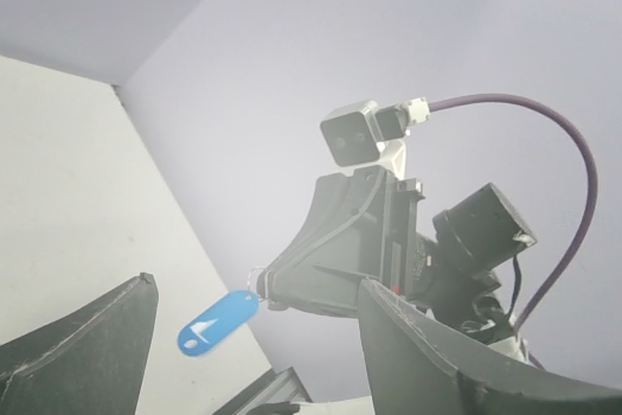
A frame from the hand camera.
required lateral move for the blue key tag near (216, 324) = Left
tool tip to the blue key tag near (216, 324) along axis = 2.9cm
